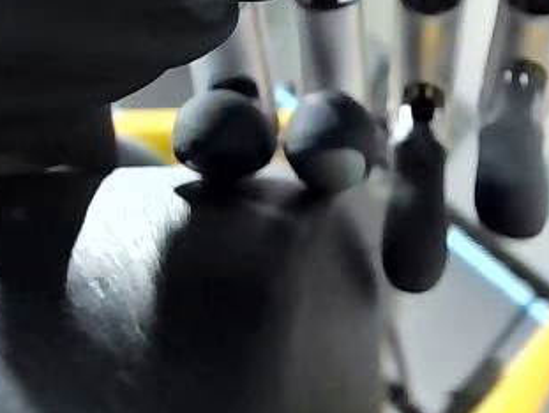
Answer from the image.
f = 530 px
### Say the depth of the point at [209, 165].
~107mm

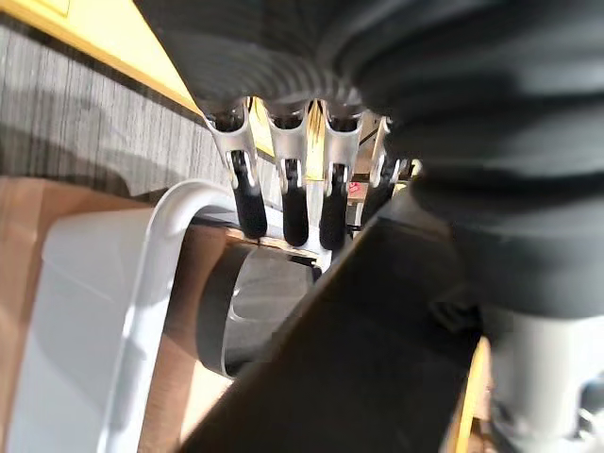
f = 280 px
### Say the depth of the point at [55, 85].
~589mm

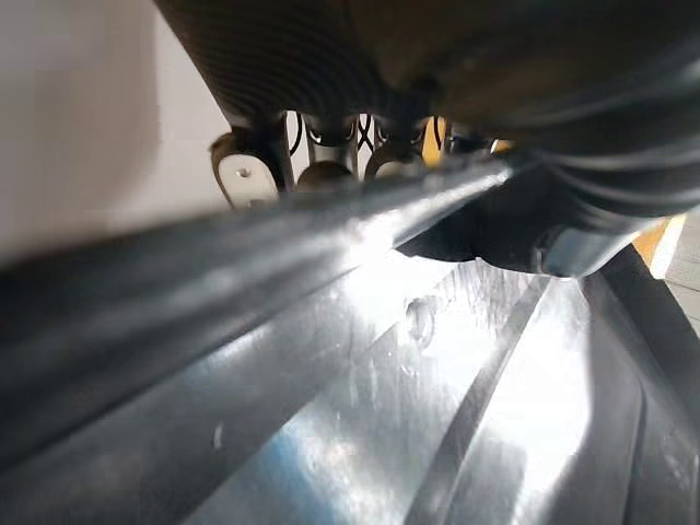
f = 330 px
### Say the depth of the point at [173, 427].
~74mm

